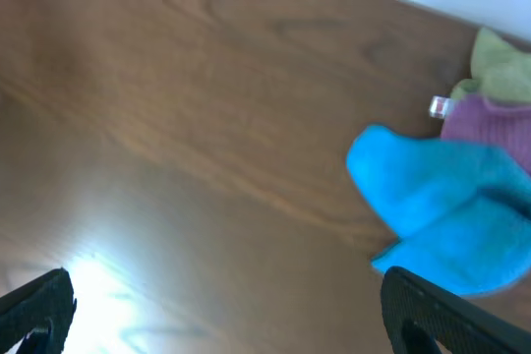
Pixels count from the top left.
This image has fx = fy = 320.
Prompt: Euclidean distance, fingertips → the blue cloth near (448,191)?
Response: ~15.4 in

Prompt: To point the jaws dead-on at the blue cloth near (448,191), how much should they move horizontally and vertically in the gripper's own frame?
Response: right 10.6 in, then down 4.0 in

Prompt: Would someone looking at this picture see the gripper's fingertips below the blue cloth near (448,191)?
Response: yes

